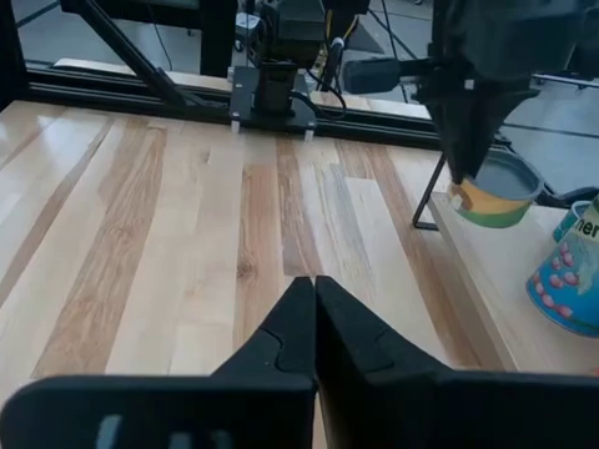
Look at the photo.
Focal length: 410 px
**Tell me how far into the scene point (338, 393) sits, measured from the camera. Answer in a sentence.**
I'd estimate 0.077 m.

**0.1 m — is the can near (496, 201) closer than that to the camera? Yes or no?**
no

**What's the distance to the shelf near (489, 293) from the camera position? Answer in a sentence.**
I'd say 0.354 m.

